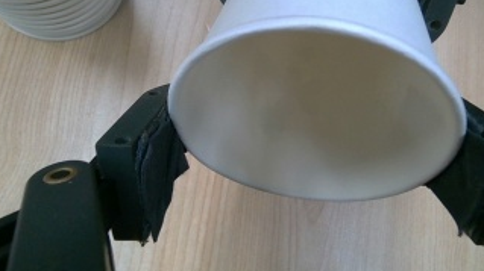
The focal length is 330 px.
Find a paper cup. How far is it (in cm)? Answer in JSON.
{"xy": [275, 127], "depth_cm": 9.8}
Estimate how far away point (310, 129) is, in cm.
9.8
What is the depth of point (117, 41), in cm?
18.9
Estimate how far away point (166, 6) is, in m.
0.198
